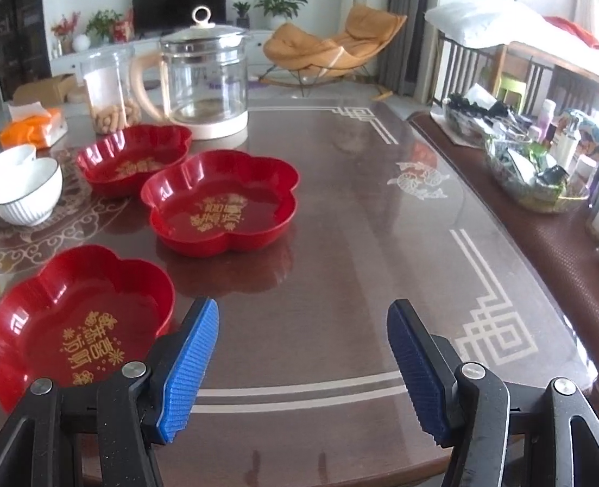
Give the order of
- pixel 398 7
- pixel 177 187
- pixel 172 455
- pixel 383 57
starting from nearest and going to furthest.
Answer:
pixel 172 455
pixel 177 187
pixel 398 7
pixel 383 57

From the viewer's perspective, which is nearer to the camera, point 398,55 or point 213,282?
point 213,282

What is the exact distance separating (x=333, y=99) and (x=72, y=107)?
8.424ft

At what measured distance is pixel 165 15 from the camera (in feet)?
7.420

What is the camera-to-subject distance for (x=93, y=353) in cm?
22.8

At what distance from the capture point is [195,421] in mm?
207

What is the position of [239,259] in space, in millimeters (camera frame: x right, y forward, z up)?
(-59, 330, -16)

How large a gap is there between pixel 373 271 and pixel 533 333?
7.07 inches

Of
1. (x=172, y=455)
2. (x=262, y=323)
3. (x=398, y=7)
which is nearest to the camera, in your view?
(x=172, y=455)

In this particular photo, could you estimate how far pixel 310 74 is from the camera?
1.840 m

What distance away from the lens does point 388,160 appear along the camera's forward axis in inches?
19.72

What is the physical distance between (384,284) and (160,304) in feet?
0.669

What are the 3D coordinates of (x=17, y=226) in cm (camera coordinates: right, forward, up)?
(-38.8, 34.1, 1.3)

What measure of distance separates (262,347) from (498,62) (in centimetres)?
192.9

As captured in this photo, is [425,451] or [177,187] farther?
[177,187]

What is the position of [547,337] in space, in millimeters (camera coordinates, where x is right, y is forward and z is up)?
(245, 258, -100)

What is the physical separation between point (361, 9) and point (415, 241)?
2.386 m

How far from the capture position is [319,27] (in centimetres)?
252.0

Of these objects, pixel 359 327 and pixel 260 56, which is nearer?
pixel 359 327

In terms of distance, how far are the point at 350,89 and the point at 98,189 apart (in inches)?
92.64

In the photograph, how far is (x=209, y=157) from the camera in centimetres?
41.3

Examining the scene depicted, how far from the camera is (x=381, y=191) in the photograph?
43.5cm

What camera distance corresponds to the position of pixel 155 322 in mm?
257
